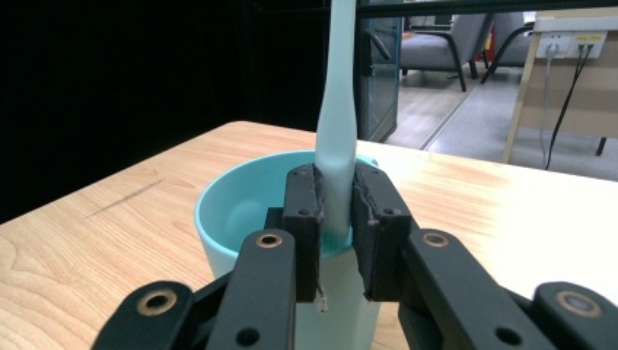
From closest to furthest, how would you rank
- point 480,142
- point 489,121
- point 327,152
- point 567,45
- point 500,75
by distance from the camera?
point 327,152, point 567,45, point 480,142, point 489,121, point 500,75

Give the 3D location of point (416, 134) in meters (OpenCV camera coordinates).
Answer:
(0.712, -0.262, 2.094)

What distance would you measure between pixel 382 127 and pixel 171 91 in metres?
1.151

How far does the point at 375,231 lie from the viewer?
7.5 cm

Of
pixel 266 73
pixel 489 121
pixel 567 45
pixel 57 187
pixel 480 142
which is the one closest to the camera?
pixel 57 187

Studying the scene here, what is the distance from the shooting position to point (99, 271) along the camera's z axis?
9.67 inches

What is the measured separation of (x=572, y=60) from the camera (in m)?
1.060

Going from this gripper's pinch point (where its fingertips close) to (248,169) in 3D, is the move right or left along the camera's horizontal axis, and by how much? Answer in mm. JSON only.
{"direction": "left", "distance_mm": 40}

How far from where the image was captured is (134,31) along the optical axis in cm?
102.8

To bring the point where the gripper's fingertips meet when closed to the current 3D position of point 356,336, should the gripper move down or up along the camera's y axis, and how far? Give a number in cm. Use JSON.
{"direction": "down", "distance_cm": 5.7}

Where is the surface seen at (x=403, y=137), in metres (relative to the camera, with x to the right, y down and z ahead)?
(0.620, -0.241, 2.076)

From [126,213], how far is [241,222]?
20.6 centimetres

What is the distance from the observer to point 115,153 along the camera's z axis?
1.064 m

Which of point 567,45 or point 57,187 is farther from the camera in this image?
point 567,45

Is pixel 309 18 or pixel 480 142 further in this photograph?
pixel 480 142

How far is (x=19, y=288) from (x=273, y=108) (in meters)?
1.251

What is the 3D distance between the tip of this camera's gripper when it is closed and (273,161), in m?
0.068

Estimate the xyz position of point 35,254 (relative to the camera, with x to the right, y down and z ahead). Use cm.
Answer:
(-23.5, 6.9, 27.1)

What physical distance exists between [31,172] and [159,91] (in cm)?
45.7

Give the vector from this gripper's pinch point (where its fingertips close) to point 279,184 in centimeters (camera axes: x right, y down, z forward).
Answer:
(-2.5, -0.1, 6.7)

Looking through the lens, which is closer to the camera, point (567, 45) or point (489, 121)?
point (567, 45)

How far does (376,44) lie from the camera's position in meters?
1.356

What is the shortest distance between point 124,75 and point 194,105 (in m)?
0.270

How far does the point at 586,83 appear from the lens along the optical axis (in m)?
1.067

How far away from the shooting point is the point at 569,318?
0.167 feet

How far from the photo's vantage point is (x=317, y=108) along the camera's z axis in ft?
4.379

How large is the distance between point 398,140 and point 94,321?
1989 mm
